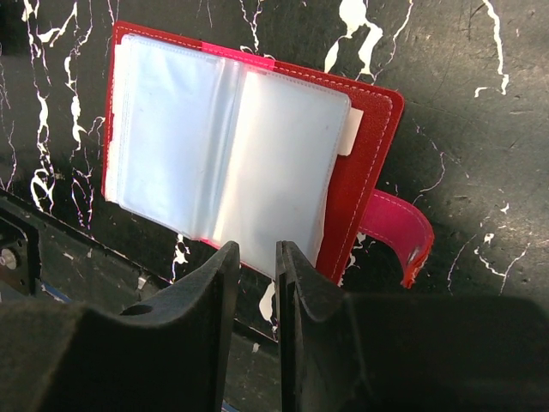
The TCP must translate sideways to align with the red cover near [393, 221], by 5.7 centimeters to the right.
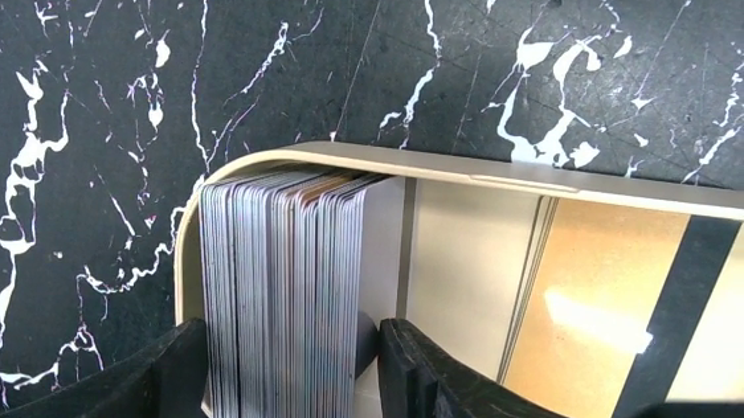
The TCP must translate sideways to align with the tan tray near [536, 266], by 7.7 centimeters to the right.
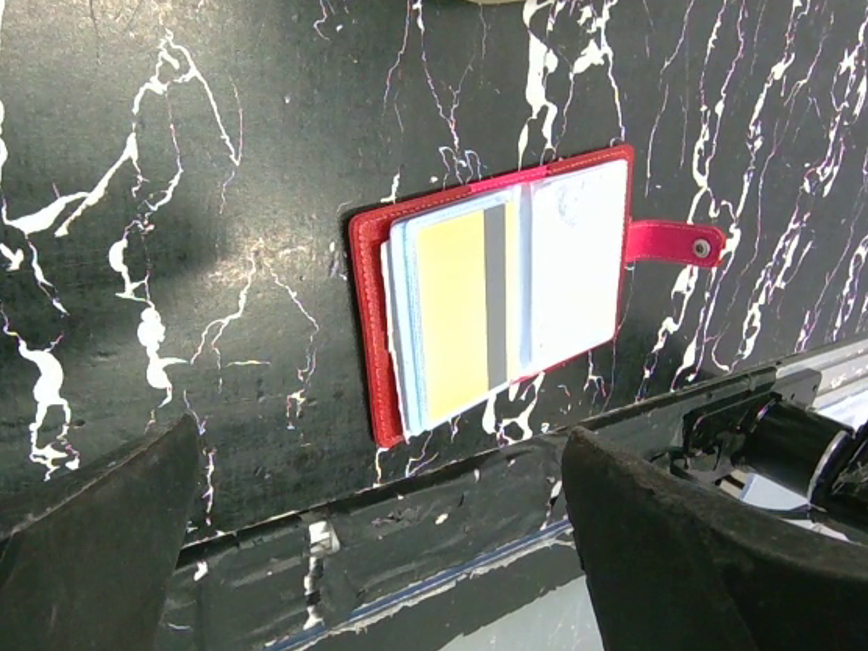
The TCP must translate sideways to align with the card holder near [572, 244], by 8.7 centimeters to the right.
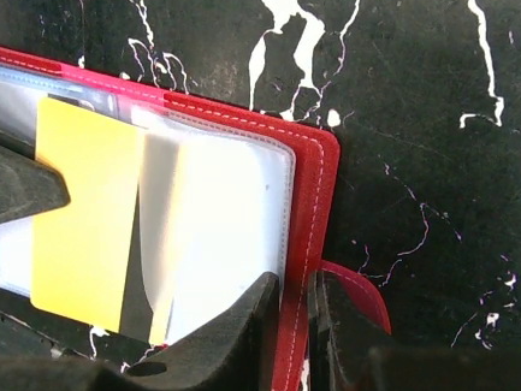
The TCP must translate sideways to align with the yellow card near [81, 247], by 7.7 centimeters to the left.
